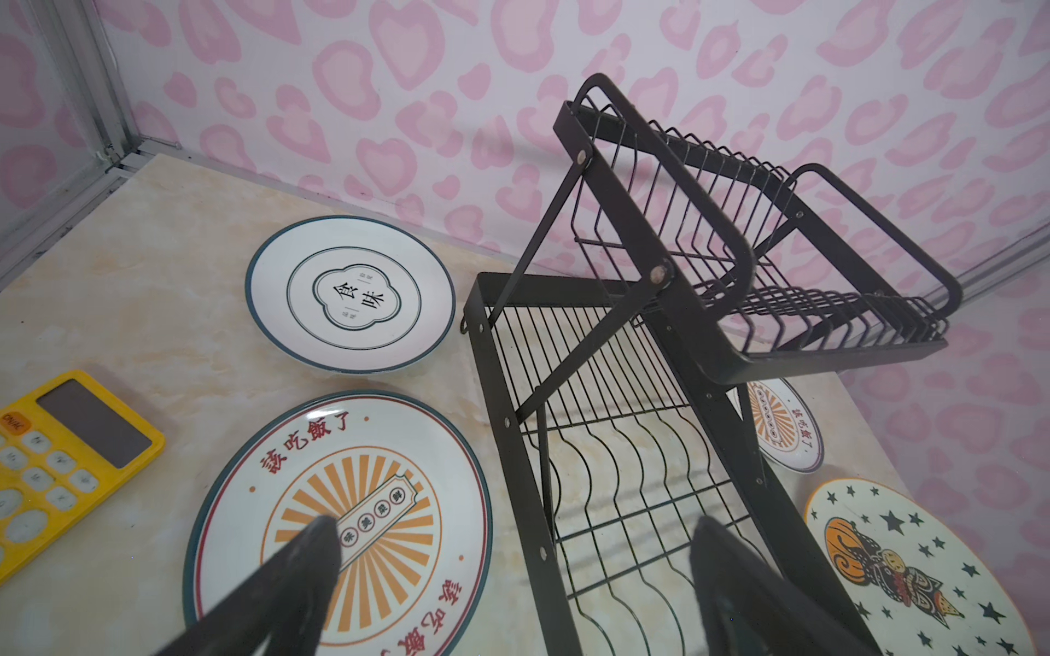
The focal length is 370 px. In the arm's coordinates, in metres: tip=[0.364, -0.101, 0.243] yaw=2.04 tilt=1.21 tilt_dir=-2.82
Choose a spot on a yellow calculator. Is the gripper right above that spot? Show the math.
Yellow calculator: pixel (78, 443)
Going straight down, the gripper lands at: (384, 624)
Gap right in the image: about -0.215 m
Gap up in the image: about 0.083 m
Image right, in the arm's axes = (cos(yaw), sin(yaw)) = (cos(2.04), sin(2.04)) = (-0.452, 0.892)
Image up, in the arm's axes = (-sin(yaw), cos(yaw)) = (-0.892, -0.452)
Move = gap right * image right + gap up * image up = -0.215 * (-0.452, 0.892) + 0.083 * (-0.892, -0.452) = (0.023, -0.229) m
Target = tip + move = (0.364, -0.101) + (0.023, -0.229) = (0.387, -0.330) m
Length of the move = sqrt(0.023^2 + (-0.229)^2) = 0.230 m
Lined up (within 0.02 m)? 0.230 >= 0.02, so no
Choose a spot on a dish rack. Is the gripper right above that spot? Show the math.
Dish rack: pixel (629, 370)
Going straight down, the gripper lands at: (384, 624)
Gap right in the image: about 0.254 m
Gap up in the image: about 0.253 m
Image right, in the arm's axes = (cos(yaw), sin(yaw)) = (cos(2.04), sin(2.04)) = (-0.452, 0.892)
Image up, in the arm's axes = (-sin(yaw), cos(yaw)) = (-0.892, -0.452)
Move = gap right * image right + gap up * image up = 0.254 * (-0.452, 0.892) + 0.253 * (-0.892, -0.452) = (-0.340, 0.112) m
Target = tip + move = (0.364, -0.101) + (-0.340, 0.112) = (0.024, 0.011) m
Length of the move = sqrt((-0.340)^2 + 0.112^2) = 0.358 m
Lined up (within 0.02 m)? 0.358 >= 0.02, so no
